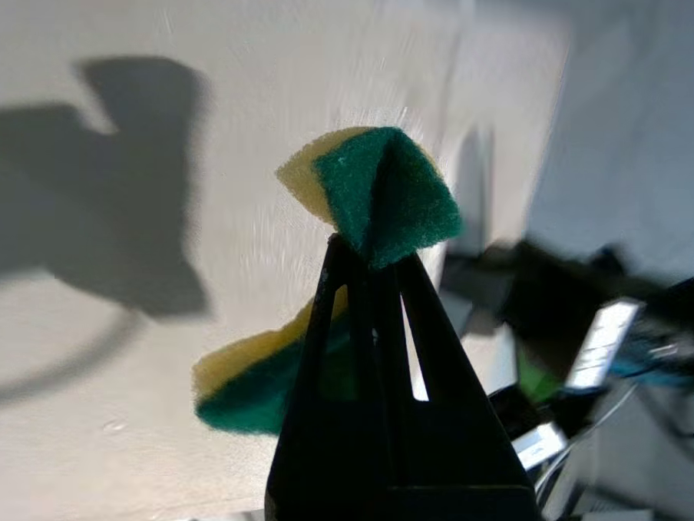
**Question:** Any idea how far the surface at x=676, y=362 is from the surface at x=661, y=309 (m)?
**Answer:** Around 0.033 metres.

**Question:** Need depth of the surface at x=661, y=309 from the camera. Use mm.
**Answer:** Around 276 millimetres.

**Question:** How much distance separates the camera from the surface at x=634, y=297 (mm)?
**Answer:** Around 261 millimetres.

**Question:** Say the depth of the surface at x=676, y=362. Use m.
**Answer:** Around 0.282 metres.

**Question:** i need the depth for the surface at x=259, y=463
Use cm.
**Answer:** Around 38.4 centimetres.

